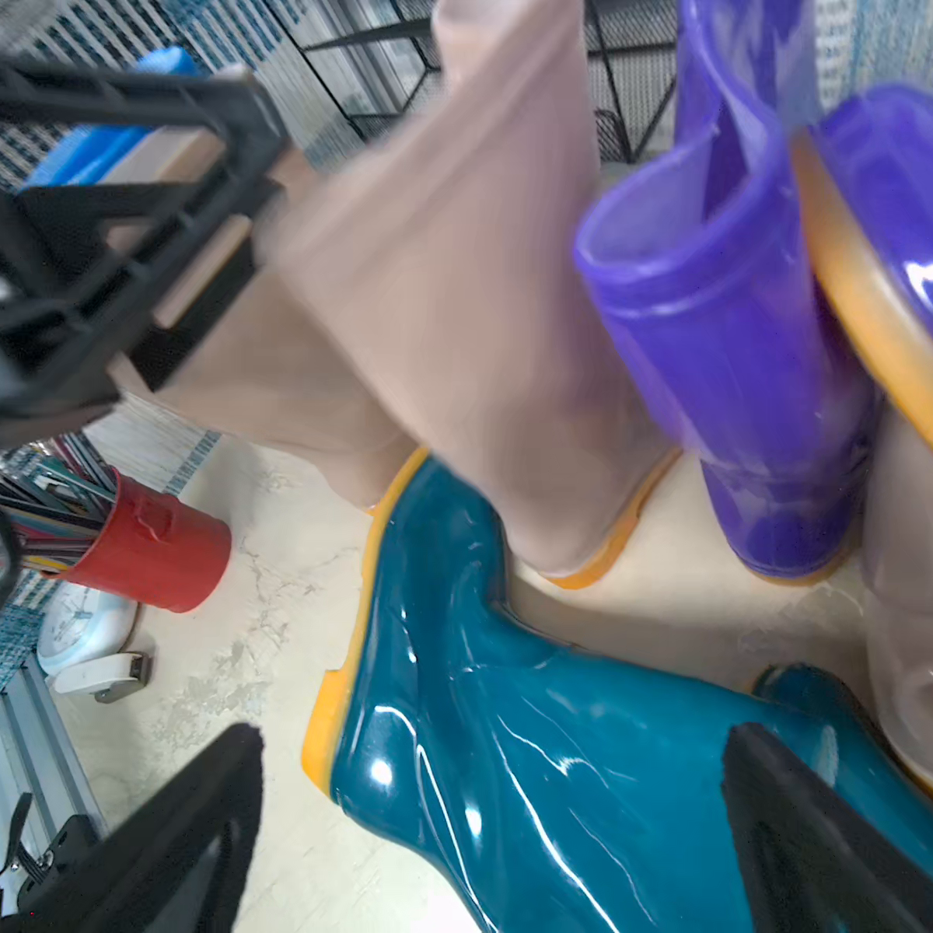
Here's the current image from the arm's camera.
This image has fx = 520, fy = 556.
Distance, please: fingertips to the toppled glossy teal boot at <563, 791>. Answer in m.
0.190 m.

